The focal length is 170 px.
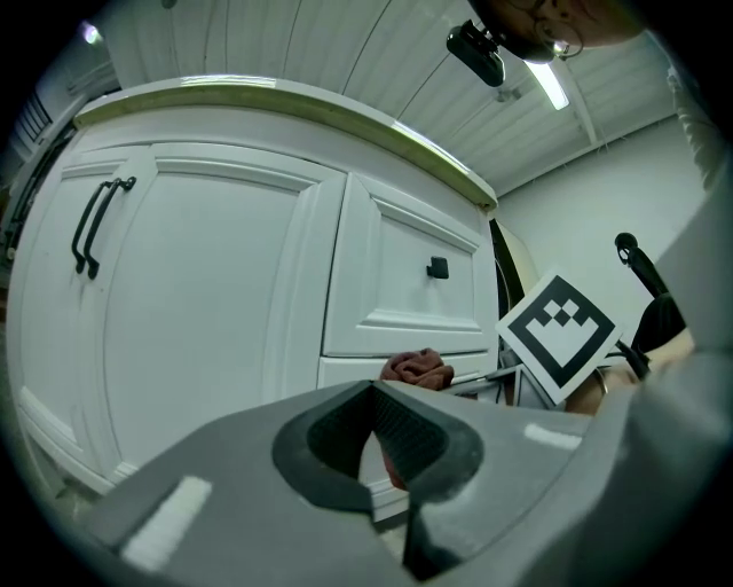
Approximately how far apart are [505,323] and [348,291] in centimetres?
14.0

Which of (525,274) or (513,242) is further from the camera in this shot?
(513,242)

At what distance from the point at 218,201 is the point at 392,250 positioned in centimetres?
21.0

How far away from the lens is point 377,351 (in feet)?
0.59

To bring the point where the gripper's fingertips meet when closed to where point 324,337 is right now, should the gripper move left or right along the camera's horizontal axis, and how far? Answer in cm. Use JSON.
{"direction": "left", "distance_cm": 4.9}

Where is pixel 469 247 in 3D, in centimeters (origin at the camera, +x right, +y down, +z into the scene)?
(18.5, -8.6, 28.0)

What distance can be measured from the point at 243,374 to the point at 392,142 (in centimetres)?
37.5

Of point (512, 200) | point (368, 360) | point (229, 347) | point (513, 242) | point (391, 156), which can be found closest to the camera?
point (229, 347)

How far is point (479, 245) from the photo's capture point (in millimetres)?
295

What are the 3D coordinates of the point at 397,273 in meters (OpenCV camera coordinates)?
(0.039, -0.026, 0.213)

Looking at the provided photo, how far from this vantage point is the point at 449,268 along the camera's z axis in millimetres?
256

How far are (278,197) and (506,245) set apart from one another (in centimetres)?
202.8

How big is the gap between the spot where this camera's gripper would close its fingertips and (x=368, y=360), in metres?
0.07

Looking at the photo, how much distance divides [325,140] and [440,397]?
1.045ft

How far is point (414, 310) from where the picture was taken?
21.6cm

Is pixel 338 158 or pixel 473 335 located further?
pixel 473 335

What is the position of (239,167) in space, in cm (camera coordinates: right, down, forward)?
(-14.5, -14.5, 14.5)

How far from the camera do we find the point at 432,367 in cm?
15.6

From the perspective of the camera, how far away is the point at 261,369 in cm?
13.8

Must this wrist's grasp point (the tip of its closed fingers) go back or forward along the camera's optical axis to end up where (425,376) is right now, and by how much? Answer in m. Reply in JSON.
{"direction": "forward", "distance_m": 0.033}

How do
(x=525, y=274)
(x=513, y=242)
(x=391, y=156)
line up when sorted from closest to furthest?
(x=391, y=156)
(x=525, y=274)
(x=513, y=242)

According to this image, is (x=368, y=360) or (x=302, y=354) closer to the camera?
(x=302, y=354)

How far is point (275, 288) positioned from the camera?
15.3 cm

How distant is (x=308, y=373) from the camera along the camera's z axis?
151mm

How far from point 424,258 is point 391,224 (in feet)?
0.22

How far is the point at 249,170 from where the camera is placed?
0.491ft

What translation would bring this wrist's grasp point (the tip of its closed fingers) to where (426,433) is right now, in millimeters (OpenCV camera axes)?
(18, 7, -50)
